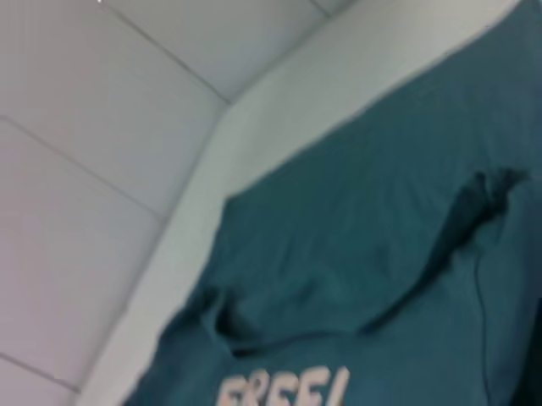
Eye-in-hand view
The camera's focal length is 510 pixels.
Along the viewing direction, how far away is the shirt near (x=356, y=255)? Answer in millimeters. 480 millimeters.
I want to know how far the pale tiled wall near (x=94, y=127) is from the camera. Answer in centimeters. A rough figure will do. 105 centimeters.
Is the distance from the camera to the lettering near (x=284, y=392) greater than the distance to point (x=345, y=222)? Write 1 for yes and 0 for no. 0
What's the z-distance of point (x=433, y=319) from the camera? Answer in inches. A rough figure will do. 14 inches.
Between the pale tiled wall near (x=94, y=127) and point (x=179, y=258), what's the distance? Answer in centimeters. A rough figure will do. 36 centimeters.
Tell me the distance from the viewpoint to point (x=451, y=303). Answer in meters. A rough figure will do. 0.35 meters.
